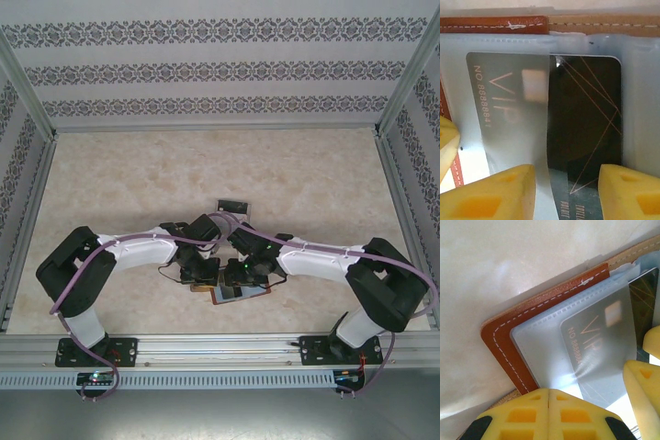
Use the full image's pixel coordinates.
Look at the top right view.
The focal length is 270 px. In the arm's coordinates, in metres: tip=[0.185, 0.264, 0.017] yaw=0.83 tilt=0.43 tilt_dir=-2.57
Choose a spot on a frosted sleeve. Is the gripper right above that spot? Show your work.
Frosted sleeve: pixel (451, 56)
Spot straight below the gripper: (570, 175)
Gap right in the image: about -0.049 m
Gap up in the image: about 0.038 m
Image right, in the arm's axes = (cos(yaw), sin(yaw)) = (cos(0.83), sin(0.83)) = (0.675, 0.738)
Image up, in the arm's axes = (-sin(yaw), cos(yaw)) = (-0.738, 0.675)
Move = gap right * image right + gap up * image up = -0.049 * (0.675, 0.738) + 0.038 * (-0.738, 0.675) = (-0.061, -0.011) m
Target = tip + move = (0.185, 0.264) + (-0.061, -0.011) = (0.124, 0.253) m
Length of the move = sqrt((-0.061)^2 + (-0.011)^2) = 0.062 m
Lined up (within 0.02 m)? 0.062 >= 0.02, so no
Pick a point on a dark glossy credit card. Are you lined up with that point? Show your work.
Dark glossy credit card: pixel (584, 113)
Spot straight below the gripper: (570, 175)
Gap right in the image: about 0.005 m
Gap up in the image: about 0.025 m
Image right, in the arm's axes = (cos(yaw), sin(yaw)) = (cos(0.83), sin(0.83)) = (0.675, 0.738)
Image up, in the arm's axes = (-sin(yaw), cos(yaw)) = (-0.738, 0.675)
Move = gap right * image right + gap up * image up = 0.005 * (0.675, 0.738) + 0.025 * (-0.738, 0.675) = (-0.015, 0.021) m
Target = tip + move = (0.185, 0.264) + (-0.015, 0.021) = (0.170, 0.285) m
Length of the move = sqrt((-0.015)^2 + 0.021^2) = 0.026 m
Lined up (within 0.02 m)? 0.026 >= 0.02, so no
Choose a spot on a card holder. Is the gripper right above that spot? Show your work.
Card holder: pixel (479, 24)
Spot straight below the gripper: (570, 175)
Gap right in the image: about -0.037 m
Gap up in the image: about 0.050 m
Image right, in the arm's axes = (cos(yaw), sin(yaw)) = (cos(0.83), sin(0.83)) = (0.675, 0.738)
Image up, in the arm's axes = (-sin(yaw), cos(yaw)) = (-0.738, 0.675)
Move = gap right * image right + gap up * image up = -0.037 * (0.675, 0.738) + 0.050 * (-0.738, 0.675) = (-0.062, 0.006) m
Target = tip + move = (0.185, 0.264) + (-0.062, 0.006) = (0.123, 0.270) m
Length of the move = sqrt((-0.062)^2 + 0.006^2) = 0.062 m
Lined up (within 0.02 m)? 0.062 >= 0.02, so no
